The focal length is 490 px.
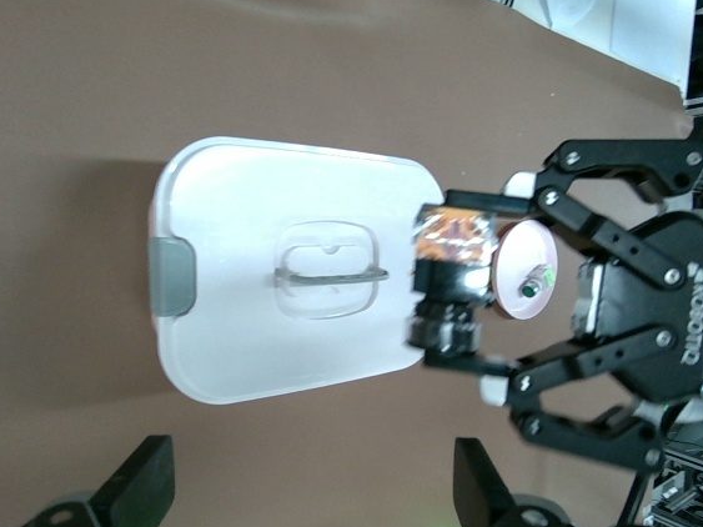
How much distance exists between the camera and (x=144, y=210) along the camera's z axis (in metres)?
0.527

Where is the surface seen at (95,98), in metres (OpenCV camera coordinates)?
(-0.262, -0.169, 0.494)

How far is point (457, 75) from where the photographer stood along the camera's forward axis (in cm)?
79.8

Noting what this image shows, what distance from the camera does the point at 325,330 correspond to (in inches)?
19.54

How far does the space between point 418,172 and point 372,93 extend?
8.04 inches

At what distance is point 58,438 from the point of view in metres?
0.486

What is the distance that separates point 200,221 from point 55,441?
0.953 ft

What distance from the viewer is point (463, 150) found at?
0.818 m

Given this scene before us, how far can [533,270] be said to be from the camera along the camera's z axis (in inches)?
36.70

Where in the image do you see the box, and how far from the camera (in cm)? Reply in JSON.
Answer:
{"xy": [240, 202], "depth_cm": 43.2}

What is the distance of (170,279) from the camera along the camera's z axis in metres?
0.400

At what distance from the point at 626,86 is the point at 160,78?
3.410 feet

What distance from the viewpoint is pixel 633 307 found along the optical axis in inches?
8.78

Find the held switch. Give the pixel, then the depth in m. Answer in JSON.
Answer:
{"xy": [455, 235], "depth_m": 0.237}

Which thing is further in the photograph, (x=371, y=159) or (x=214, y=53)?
(x=214, y=53)

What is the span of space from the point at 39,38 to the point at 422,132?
0.506 metres

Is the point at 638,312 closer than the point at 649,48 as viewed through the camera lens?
Yes

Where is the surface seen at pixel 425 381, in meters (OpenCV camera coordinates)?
(0.121, 0.195, 0.794)
